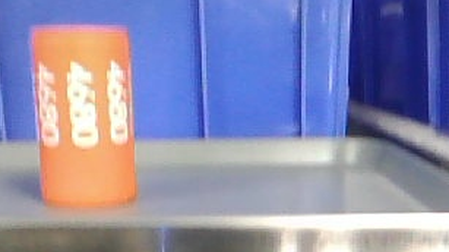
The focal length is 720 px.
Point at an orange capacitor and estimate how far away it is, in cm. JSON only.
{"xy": [81, 60], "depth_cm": 32.6}
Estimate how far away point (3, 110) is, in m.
0.492
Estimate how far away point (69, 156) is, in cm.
33.5
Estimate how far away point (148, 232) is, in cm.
22.7
